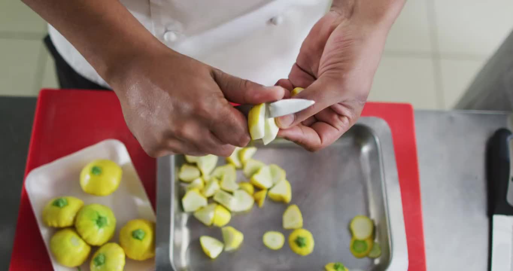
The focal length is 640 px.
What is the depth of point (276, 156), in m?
0.893
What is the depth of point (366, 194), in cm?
87.1
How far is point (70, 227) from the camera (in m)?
0.806
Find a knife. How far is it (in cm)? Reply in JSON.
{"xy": [280, 107], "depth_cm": 64.6}
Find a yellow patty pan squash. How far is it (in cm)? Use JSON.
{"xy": [138, 239], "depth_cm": 78.6}
